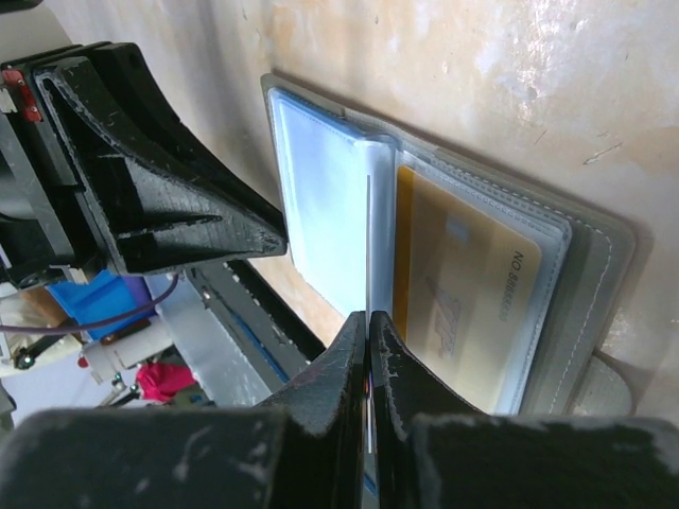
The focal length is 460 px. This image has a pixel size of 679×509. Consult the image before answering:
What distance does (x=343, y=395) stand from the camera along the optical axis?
0.269 feet

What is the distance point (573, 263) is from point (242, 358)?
0.424 metres

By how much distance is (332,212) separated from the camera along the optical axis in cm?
18.0

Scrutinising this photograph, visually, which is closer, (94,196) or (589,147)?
(589,147)

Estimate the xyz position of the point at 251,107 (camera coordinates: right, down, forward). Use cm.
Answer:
(-4.2, -7.2, 23.1)

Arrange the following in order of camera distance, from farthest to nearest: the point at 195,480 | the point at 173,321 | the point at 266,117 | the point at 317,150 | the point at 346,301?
1. the point at 173,321
2. the point at 266,117
3. the point at 346,301
4. the point at 317,150
5. the point at 195,480

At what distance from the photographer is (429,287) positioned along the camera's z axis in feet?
0.535

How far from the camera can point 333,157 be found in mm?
163

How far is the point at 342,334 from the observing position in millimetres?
121

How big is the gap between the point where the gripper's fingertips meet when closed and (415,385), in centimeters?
6.3

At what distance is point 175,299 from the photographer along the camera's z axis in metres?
0.708

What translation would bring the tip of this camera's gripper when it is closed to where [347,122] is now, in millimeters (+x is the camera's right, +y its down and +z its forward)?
(-7, -68, 15)

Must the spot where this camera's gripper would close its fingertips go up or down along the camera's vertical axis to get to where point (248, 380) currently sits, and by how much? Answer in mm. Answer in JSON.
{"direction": "down", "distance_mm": 115}

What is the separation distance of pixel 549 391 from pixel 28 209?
0.241m

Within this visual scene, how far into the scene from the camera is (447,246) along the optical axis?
5.76 inches

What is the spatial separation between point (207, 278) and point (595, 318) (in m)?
0.398

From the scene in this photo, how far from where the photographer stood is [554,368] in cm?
13.2

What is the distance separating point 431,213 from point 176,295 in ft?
2.020

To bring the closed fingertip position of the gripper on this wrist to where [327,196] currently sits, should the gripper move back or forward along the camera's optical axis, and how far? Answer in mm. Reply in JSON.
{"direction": "forward", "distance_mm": 30}

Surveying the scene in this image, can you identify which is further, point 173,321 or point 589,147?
point 173,321

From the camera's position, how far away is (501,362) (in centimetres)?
14.5

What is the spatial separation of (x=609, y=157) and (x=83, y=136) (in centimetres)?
20.5

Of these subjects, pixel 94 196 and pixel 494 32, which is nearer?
pixel 494 32

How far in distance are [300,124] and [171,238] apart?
0.104 metres

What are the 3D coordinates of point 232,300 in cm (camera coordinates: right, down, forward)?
(-9.5, 4.2, 42.5)

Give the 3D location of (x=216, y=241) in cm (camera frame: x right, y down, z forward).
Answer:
(-6.1, -0.7, 23.9)

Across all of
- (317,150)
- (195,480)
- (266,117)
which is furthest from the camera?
(266,117)
